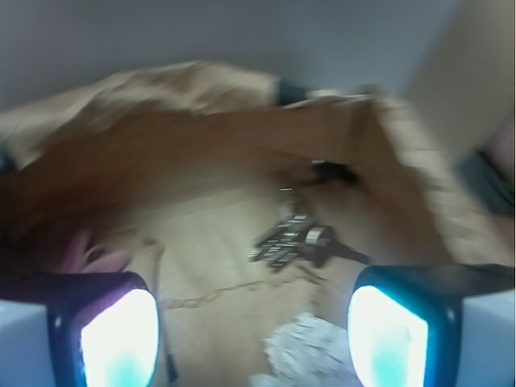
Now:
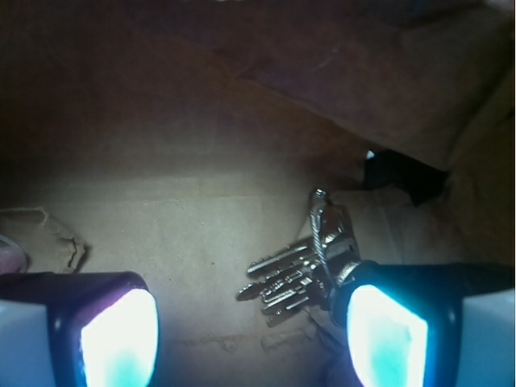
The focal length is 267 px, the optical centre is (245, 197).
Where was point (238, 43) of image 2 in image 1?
[225, 122]
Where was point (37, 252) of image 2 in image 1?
[134, 252]
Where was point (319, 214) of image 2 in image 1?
[292, 203]
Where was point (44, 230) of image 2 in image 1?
[134, 241]
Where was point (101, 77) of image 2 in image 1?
[156, 151]
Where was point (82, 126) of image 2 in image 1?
[145, 178]
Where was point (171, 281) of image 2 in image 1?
[211, 257]
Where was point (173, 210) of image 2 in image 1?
[204, 217]
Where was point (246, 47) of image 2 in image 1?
[229, 124]
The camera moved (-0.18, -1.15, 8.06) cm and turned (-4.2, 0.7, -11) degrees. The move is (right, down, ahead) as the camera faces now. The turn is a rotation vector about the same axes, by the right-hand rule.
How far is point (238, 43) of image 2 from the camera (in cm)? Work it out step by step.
Match in image 1: (225, 122)
Lens distortion: small
Corrected for the turn = (225, 122) rotated by (4.2, -0.7, 11) degrees = (238, 98)
Shift in y = 98 - 43 = 55 px
Pixels from centre = 98 - 197 = -99 px
Depth = (focal length * move down - pixels from centre * move ahead) / shift = (267 * (-1.15) - (-99) * 8.06) / 55 = (-307.05 - (-797.94)) / 55 = 490.89 / 55 = 8.9 cm
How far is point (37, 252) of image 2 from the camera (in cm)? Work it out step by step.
Match in image 1: (134, 252)
Lens distortion: too large to triangulate
Depth ≈ 9.7 cm
